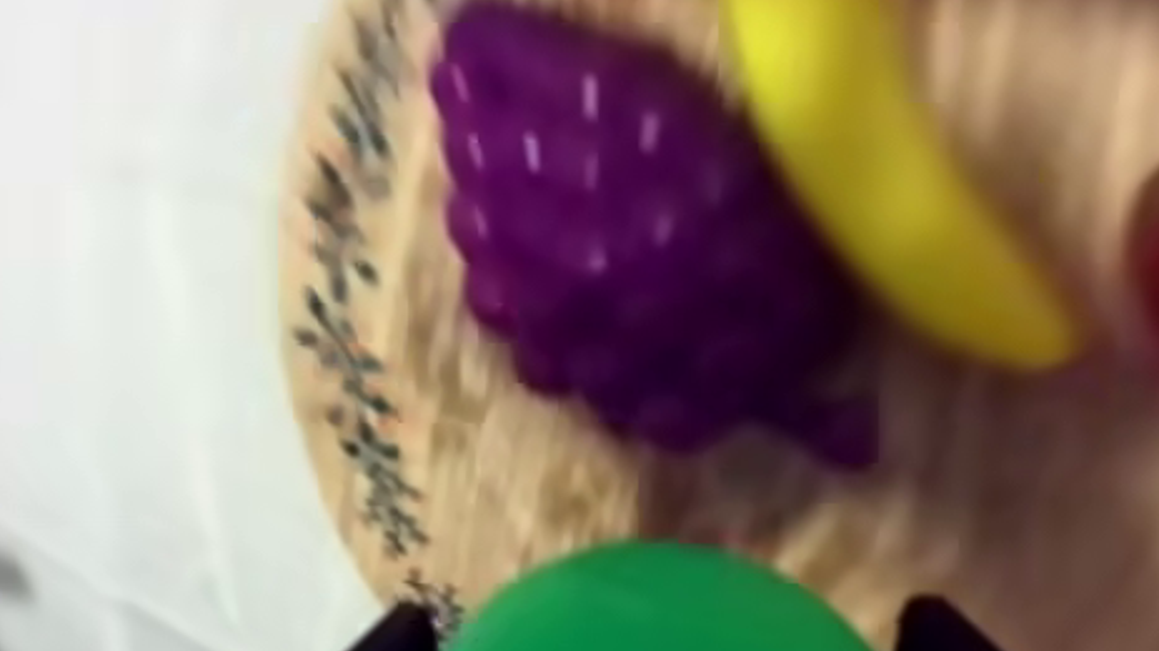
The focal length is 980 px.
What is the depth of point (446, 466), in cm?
26.0
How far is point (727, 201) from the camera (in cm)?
17.8
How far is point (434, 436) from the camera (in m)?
0.258
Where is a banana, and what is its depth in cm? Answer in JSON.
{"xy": [874, 141], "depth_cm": 17.1}
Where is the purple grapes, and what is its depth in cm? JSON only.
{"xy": [627, 244], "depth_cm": 18.0}
